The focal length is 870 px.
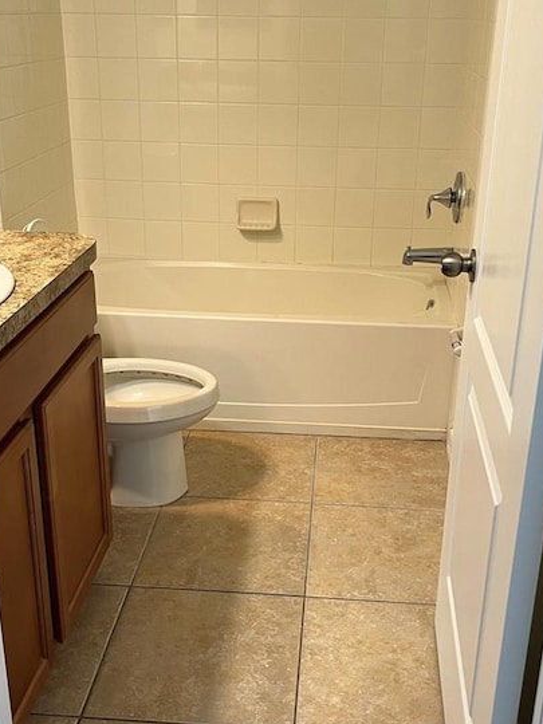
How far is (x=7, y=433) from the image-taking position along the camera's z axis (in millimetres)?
1525

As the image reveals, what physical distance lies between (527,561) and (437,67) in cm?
245

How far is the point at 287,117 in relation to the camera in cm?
330

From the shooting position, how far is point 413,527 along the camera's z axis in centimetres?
252

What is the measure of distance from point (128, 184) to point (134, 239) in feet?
0.74

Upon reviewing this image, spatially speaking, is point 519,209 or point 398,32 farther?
point 398,32

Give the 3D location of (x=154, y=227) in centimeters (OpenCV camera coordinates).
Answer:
(-47, -54, 350)

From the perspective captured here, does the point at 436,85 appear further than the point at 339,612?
Yes

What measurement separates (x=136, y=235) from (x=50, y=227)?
423 millimetres

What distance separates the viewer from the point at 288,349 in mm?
3002

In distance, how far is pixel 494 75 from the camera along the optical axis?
153 centimetres

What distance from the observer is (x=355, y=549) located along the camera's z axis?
7.92 ft

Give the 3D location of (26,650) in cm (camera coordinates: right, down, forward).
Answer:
(-47, 55, 166)

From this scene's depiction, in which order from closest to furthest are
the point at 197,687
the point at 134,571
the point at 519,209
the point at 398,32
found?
the point at 519,209
the point at 197,687
the point at 134,571
the point at 398,32

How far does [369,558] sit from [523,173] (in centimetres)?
140

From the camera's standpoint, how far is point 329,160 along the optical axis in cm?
334

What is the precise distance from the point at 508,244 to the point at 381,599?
1189 mm

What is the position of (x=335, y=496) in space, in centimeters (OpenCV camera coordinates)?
(20, 42, 269)

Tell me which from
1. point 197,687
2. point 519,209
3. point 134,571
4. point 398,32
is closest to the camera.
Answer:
point 519,209

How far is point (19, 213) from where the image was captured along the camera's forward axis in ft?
9.44

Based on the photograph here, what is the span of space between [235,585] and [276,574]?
0.12 metres

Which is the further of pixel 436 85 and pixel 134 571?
pixel 436 85

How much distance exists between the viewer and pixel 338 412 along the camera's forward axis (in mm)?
3065
